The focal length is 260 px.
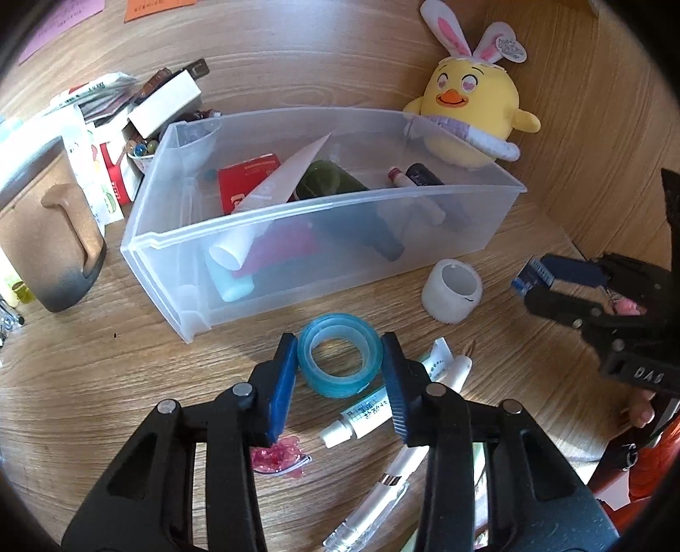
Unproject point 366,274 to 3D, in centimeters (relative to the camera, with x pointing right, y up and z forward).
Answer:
(1.6, 0.0, 16.4)

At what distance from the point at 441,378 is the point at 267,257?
0.107 m

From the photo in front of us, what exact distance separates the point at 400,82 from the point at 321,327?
1.285 feet

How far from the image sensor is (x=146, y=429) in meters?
0.050

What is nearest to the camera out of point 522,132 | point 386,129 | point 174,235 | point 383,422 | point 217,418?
point 217,418

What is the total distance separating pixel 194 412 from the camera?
0.067 meters

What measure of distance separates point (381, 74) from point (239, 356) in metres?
0.398

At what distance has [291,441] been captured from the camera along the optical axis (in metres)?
0.102

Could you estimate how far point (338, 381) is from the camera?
107mm

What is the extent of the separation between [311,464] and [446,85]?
0.412 meters

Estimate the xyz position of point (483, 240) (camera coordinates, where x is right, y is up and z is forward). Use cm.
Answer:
(12.6, 3.0, 20.4)

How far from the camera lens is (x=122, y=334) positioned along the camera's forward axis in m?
0.123

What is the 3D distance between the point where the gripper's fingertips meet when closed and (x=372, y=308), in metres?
0.041

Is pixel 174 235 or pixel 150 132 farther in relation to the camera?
pixel 150 132

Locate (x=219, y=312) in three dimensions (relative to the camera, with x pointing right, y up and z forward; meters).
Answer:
(-0.065, -0.020, 0.129)

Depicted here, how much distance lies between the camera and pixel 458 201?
13.9 cm

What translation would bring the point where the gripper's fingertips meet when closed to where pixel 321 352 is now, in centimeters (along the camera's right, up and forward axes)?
(-1.0, -0.8, 1.0)

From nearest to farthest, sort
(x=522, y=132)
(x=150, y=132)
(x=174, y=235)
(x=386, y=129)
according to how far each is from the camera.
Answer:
(x=174, y=235) → (x=150, y=132) → (x=386, y=129) → (x=522, y=132)

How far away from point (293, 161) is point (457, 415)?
0.191 metres

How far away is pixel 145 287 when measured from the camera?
88 millimetres

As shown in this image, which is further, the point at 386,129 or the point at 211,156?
the point at 386,129

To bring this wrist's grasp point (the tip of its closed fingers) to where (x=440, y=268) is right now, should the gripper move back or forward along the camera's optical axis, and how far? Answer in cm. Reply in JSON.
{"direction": "forward", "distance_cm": 3.0}

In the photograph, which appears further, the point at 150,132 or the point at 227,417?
the point at 150,132

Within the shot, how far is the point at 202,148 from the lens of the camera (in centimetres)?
19.1

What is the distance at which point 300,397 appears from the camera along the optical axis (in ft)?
0.400

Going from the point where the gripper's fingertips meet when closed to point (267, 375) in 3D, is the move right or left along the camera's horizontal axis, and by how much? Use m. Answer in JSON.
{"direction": "left", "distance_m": 0.025}

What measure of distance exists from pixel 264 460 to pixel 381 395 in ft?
0.212
